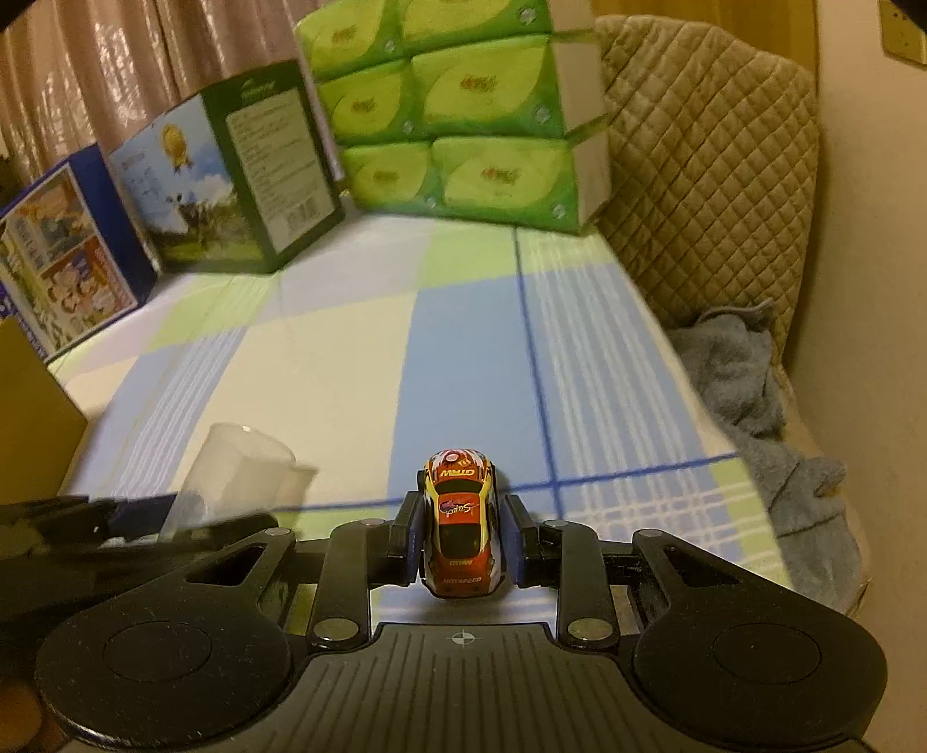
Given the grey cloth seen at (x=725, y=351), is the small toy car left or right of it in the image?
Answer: left
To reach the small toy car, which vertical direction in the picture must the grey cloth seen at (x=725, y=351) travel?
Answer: down
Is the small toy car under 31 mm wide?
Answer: Yes.
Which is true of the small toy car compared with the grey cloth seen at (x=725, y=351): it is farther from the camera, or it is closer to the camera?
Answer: closer
